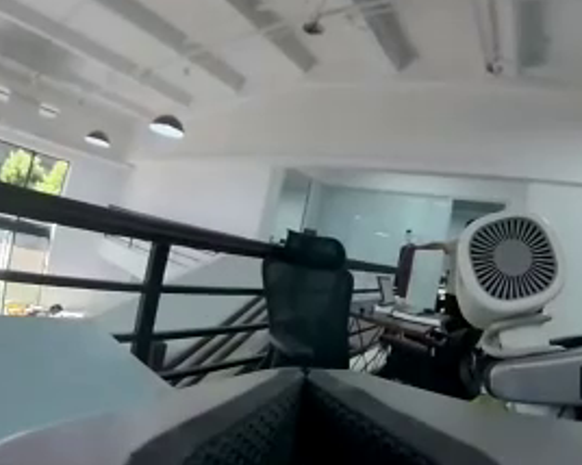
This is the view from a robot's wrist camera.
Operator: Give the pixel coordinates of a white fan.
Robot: [509, 272]
